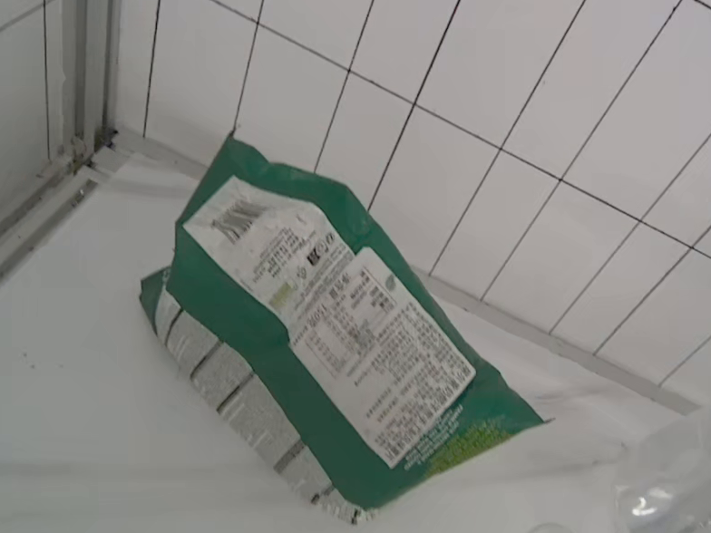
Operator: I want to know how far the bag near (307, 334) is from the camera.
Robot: 34.7cm
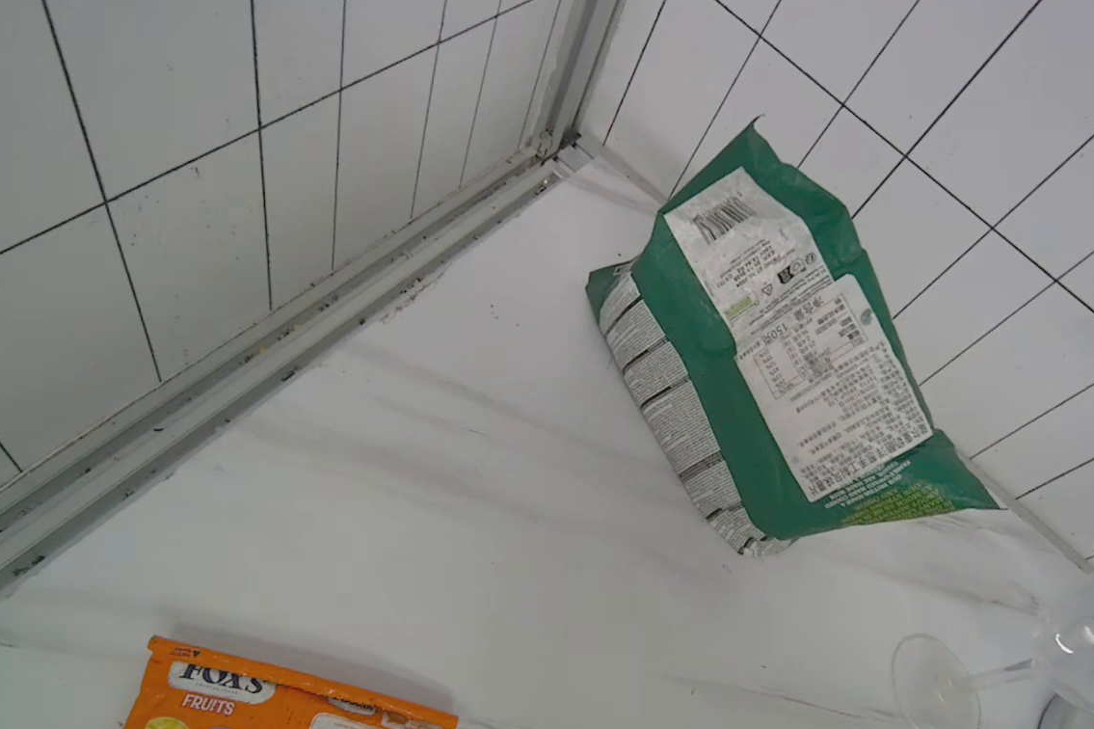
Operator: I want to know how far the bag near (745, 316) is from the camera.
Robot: 37.1cm
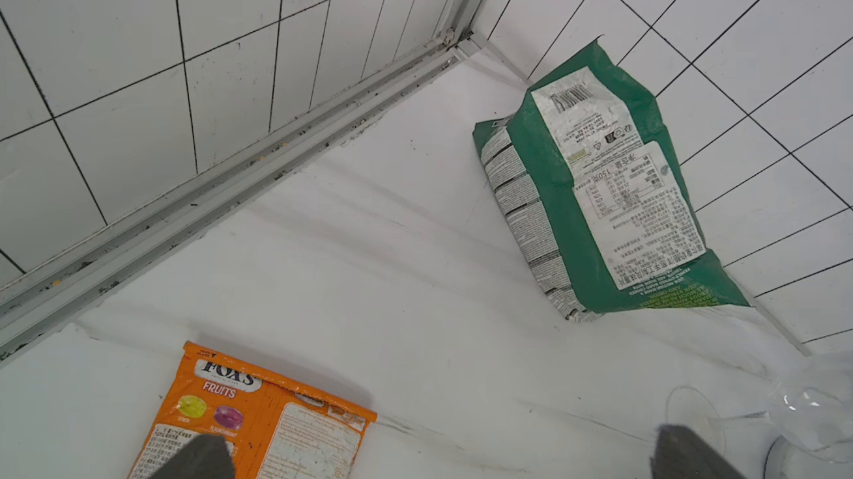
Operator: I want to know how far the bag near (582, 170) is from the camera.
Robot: 37.9cm
